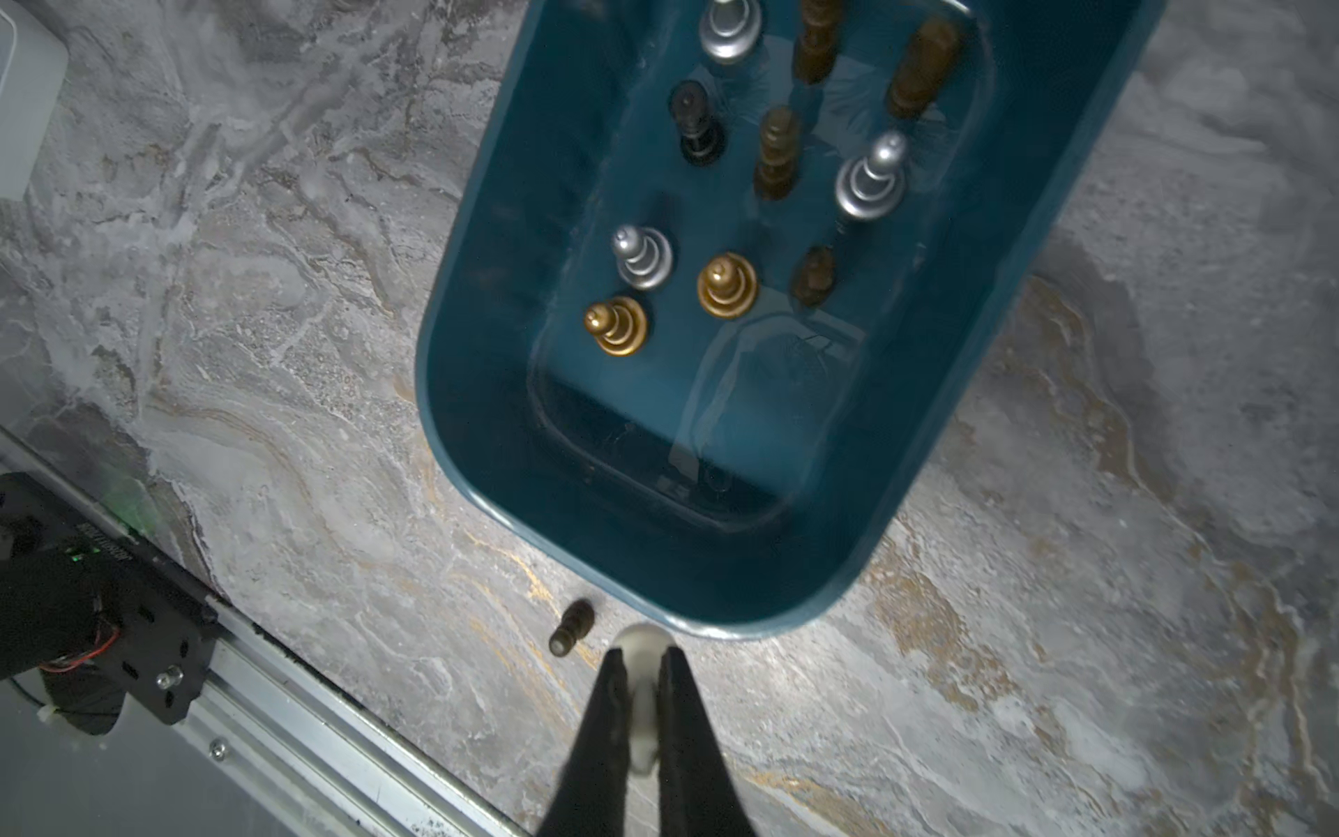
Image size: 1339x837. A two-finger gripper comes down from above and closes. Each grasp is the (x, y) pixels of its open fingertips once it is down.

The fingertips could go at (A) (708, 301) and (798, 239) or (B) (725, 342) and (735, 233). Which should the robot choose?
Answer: B

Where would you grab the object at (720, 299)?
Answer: [[720, 200], [735, 376]]

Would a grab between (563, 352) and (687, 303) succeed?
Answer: Yes

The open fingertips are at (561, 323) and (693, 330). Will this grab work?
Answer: Yes

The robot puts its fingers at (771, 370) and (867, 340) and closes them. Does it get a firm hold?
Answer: No

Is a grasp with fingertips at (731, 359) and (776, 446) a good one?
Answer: No

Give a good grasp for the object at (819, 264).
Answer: [[764, 298], [847, 268]]

